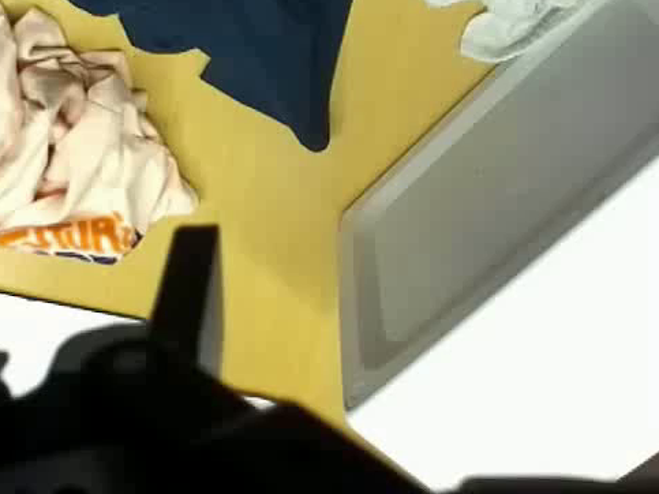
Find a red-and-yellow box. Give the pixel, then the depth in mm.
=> no red-and-yellow box visible
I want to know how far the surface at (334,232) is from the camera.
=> 907 mm
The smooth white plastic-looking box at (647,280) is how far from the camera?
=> 590 mm
